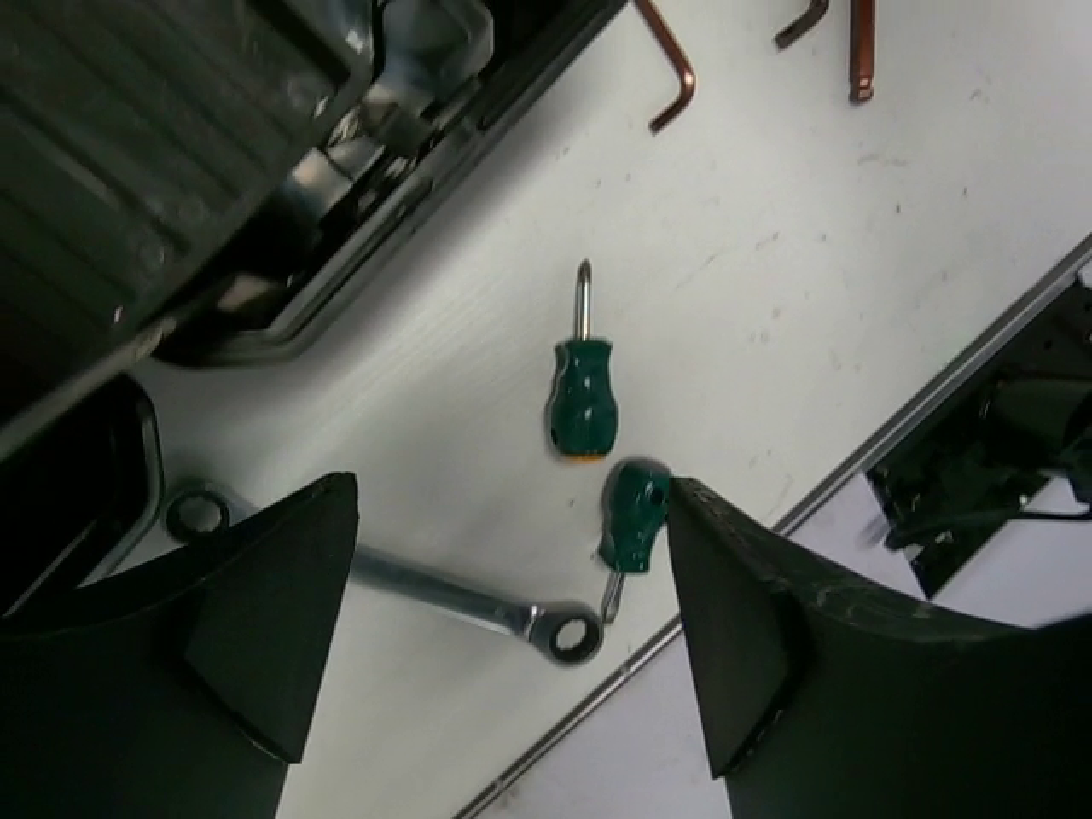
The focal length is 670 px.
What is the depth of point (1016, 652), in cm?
4.3
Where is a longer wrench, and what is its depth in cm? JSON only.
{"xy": [563, 630], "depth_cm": 37.1}
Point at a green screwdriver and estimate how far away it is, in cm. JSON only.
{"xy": [582, 401], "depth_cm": 32.2}
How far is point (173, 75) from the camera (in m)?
0.15
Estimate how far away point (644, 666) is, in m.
0.39
